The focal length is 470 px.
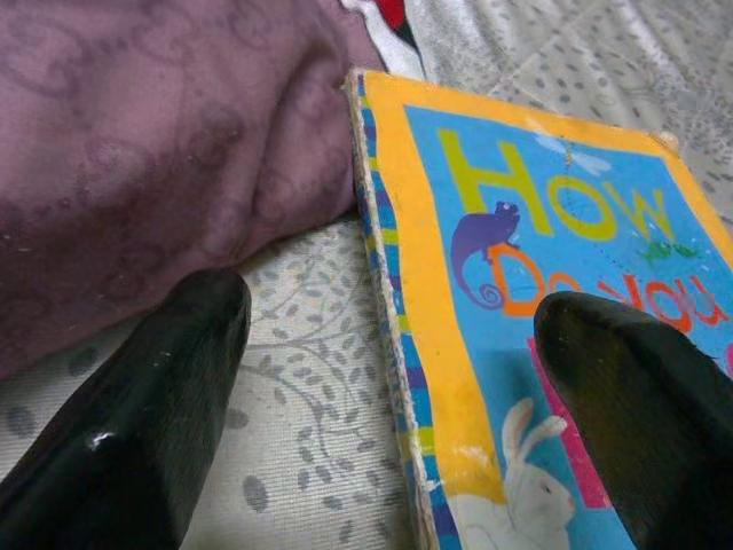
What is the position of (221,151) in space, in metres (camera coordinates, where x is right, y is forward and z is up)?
(-0.035, 0.108, 0.029)

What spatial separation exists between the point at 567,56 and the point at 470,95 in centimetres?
12.1

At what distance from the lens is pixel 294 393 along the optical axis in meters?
0.125

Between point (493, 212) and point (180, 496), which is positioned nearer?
point (180, 496)

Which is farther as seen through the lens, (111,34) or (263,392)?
(263,392)

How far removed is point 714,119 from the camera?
27.8 centimetres

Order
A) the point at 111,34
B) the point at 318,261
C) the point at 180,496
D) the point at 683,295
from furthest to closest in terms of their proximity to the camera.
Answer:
the point at 683,295, the point at 318,261, the point at 111,34, the point at 180,496

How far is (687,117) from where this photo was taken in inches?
10.69

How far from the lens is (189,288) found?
0.088 metres

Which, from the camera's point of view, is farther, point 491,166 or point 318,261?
point 491,166

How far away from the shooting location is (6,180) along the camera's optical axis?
7.6cm

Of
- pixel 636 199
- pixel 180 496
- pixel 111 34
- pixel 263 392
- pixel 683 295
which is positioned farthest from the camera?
pixel 636 199

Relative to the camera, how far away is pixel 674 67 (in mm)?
303

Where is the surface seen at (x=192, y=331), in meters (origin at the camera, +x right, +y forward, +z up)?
(-0.027, 0.072, -0.009)

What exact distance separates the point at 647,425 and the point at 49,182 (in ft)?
0.341

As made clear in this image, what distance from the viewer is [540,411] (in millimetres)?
122

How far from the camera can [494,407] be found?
118 mm

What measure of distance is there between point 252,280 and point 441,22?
0.195 m

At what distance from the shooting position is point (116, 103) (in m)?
0.090

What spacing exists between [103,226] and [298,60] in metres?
0.077

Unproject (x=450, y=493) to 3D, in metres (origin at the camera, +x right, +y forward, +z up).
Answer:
(0.018, 0.103, -0.049)

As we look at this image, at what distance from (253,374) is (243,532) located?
3.8cm

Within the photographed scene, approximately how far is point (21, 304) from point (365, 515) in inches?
3.48
